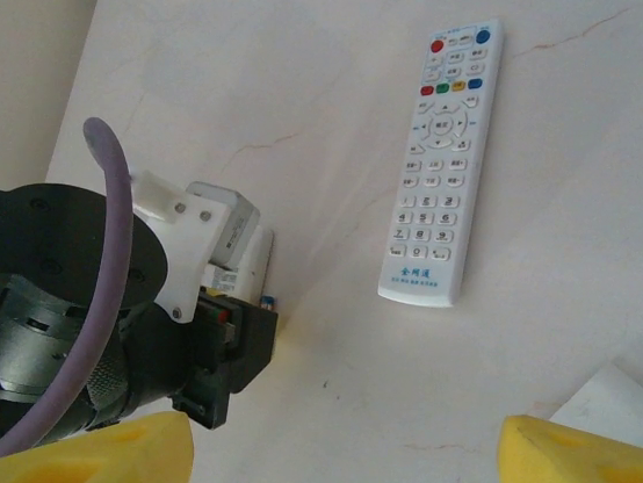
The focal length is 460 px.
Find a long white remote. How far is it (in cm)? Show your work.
Pixel: (442, 167)
Edge pixels: (415, 304), (473, 24)
Size in pixels = sqrt((473 - 415)^2 + (304 - 24)^2) = 286 px
Actual size: about 18.0 cm
Distance from the camera = focal length * actual size / size in pixels = 460 * 18.0 / 286 = 29.0 cm
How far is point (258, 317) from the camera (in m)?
0.288
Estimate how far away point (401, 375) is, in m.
0.284
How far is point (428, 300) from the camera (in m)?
0.261
